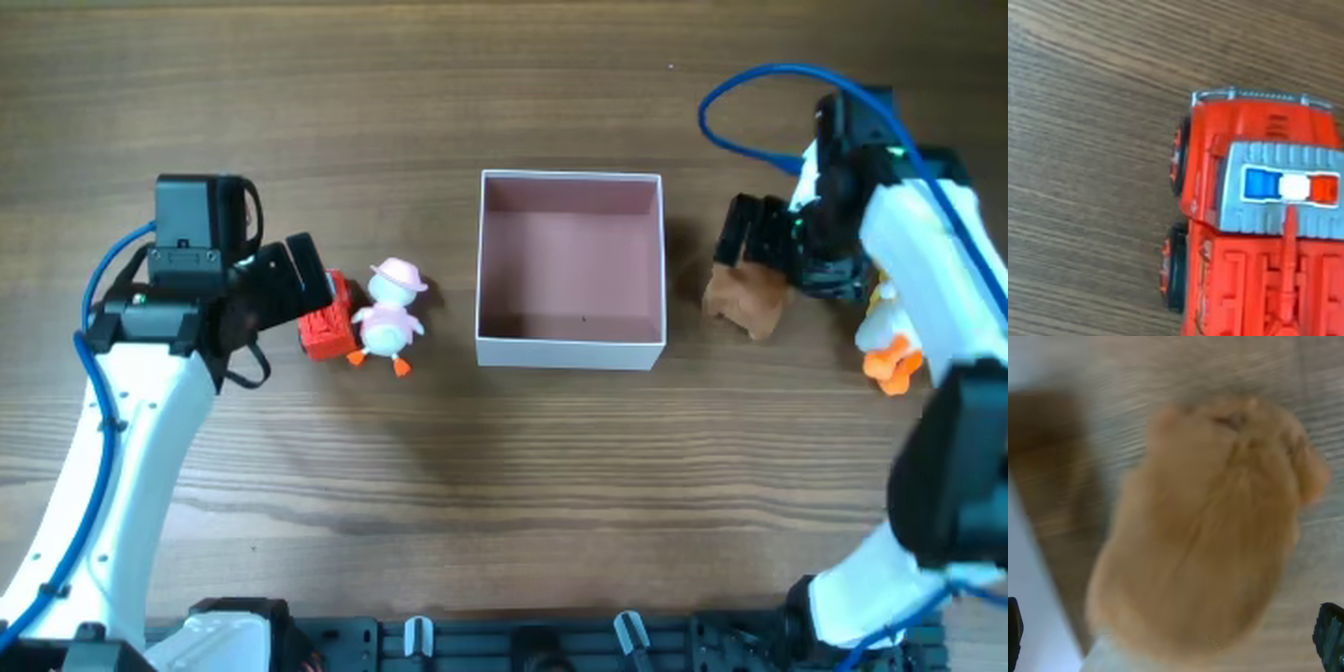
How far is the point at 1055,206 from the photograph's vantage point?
234 mm

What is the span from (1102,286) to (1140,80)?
8.6cm

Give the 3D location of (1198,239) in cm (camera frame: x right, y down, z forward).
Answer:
(0.8, 2.4, 19.5)

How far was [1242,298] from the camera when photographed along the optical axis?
0.17m

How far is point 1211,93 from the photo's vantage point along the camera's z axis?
22.5 centimetres

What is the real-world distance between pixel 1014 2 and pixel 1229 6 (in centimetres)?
9.0

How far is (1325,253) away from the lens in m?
0.17

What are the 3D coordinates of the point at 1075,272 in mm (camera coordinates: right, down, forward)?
(-41, 42, 235)

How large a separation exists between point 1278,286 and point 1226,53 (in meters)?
0.11

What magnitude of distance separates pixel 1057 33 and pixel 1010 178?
6.2cm

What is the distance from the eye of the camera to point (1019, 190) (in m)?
0.23

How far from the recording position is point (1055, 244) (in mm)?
234

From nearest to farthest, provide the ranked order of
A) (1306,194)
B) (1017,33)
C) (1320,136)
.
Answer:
(1306,194), (1320,136), (1017,33)

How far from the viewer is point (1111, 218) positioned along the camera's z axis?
23.6 centimetres

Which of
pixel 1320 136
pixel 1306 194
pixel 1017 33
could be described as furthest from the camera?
pixel 1017 33

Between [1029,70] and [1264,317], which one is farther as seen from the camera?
[1029,70]

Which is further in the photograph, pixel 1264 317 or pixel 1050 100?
pixel 1050 100

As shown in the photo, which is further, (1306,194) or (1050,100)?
(1050,100)

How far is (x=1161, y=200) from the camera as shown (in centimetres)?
23.7

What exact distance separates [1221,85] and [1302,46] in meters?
0.04

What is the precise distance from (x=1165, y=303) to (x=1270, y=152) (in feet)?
0.29

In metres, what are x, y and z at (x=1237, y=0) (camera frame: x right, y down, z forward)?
(0.026, -0.072, 0.236)

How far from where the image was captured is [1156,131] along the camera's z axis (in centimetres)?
23.6
